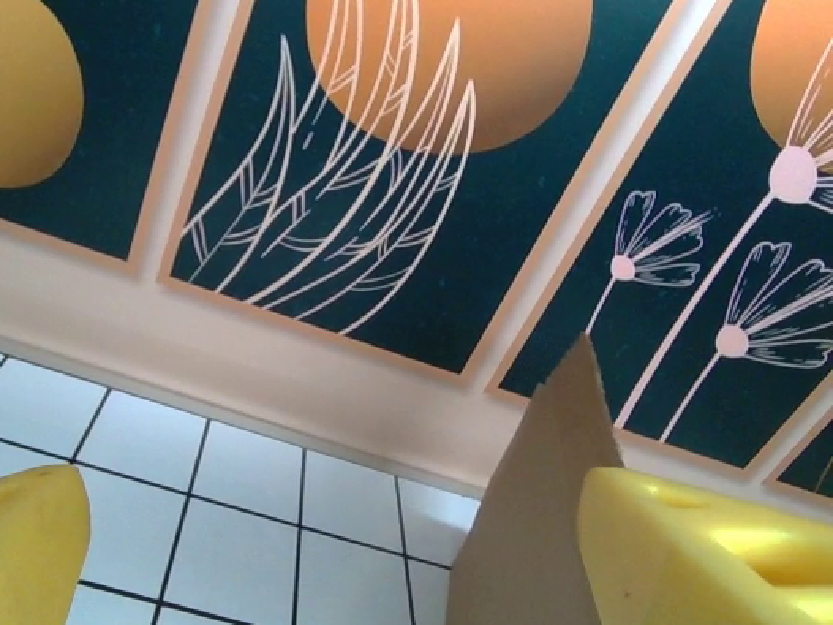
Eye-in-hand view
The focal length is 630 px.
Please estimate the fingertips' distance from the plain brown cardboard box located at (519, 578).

Around 35.0 cm

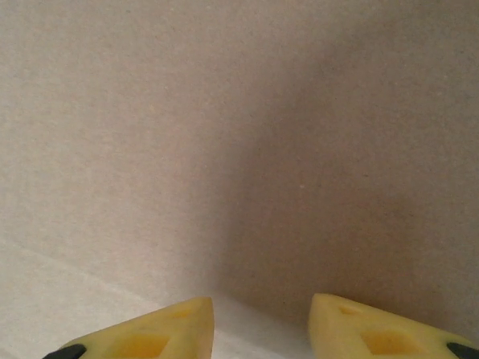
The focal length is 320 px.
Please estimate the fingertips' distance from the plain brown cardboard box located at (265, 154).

Around 4.8 cm

